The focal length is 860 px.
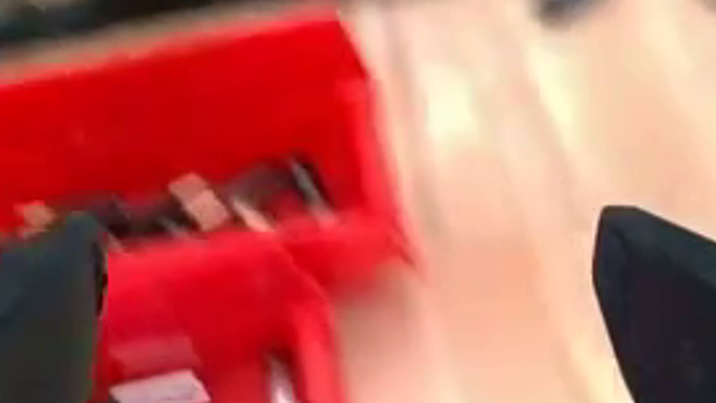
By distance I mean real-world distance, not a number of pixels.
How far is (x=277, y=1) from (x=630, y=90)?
19.8cm

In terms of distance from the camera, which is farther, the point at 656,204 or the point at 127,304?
the point at 656,204

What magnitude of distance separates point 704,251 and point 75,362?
0.069m

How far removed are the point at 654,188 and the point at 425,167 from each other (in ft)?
0.352

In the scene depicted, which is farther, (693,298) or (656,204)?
(656,204)

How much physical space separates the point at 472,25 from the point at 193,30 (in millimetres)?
158

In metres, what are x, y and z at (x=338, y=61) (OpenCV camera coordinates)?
(-0.010, -0.063, 0.386)

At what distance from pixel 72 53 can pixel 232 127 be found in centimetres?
14.2

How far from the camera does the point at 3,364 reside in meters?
0.075

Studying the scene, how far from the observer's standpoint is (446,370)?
15.20 inches

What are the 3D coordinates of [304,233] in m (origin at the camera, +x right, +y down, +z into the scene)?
(-0.020, 0.011, 0.309)

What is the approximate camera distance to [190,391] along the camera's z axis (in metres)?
0.375

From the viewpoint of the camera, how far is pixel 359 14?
482mm

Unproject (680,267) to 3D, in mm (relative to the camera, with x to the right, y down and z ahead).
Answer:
(33, 6, 93)

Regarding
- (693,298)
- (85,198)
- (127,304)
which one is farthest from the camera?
(85,198)

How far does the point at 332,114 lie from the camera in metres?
0.406

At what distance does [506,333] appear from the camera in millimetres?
392

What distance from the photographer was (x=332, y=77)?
39.1 centimetres

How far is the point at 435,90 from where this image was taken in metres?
0.454

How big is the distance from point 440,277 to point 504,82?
0.115 m

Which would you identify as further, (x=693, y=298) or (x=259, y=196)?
(x=259, y=196)

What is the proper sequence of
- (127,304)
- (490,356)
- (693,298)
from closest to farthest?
(693,298), (127,304), (490,356)

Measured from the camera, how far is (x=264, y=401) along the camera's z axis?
37.9 centimetres
